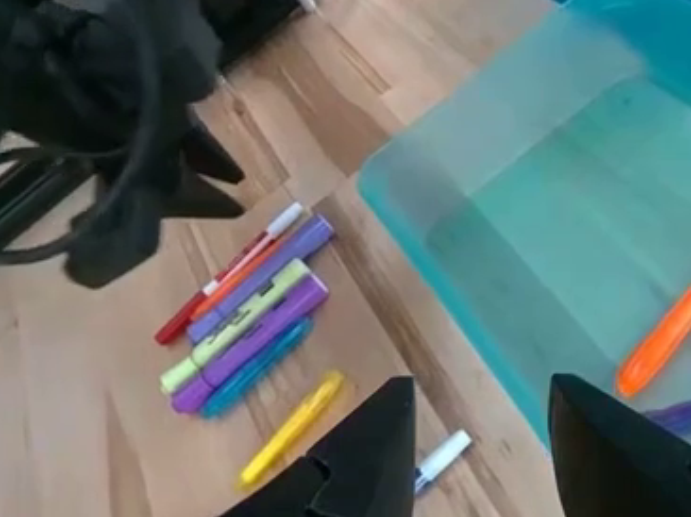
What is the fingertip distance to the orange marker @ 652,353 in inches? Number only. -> 7.8
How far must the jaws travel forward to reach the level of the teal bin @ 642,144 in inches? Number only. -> 10.1
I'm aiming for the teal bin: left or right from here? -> right
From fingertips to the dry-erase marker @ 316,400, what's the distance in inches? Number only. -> 10.0
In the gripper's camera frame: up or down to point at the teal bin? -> up
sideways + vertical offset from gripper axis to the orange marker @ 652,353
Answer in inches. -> right by 3.6 and down by 2.8
